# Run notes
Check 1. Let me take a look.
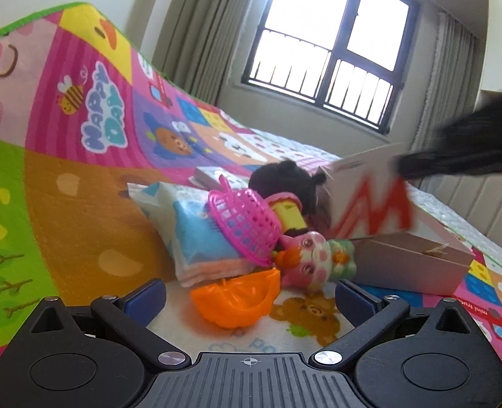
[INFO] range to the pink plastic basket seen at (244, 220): 20.8 cm
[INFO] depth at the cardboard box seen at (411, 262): 24.1 cm
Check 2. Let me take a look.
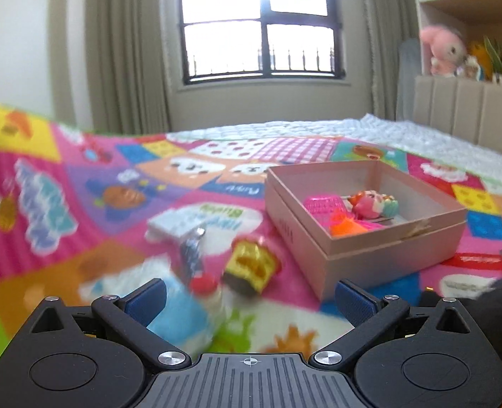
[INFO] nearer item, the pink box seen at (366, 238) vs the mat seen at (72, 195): the pink box
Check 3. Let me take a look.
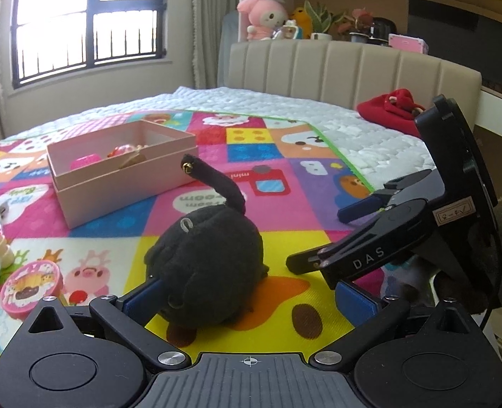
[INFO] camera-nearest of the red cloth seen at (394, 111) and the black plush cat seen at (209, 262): the black plush cat
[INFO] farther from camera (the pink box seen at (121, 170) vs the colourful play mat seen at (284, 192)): the colourful play mat
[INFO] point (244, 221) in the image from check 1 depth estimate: 20.8 cm
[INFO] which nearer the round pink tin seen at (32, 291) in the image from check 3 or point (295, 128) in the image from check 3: the round pink tin seen at (32, 291) in the image from check 3
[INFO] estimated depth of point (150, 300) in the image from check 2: 11.3 cm
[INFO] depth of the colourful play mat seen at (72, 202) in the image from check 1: 20.7 cm
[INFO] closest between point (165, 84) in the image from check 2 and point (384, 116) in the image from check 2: point (165, 84) in the image from check 2
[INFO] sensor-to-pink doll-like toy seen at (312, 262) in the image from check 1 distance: 20.7 cm
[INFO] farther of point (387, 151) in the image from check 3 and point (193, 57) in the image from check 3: point (193, 57) in the image from check 3
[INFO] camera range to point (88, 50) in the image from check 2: 142.0 cm
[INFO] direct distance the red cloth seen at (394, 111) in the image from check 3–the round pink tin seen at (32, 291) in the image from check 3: 103.0 cm
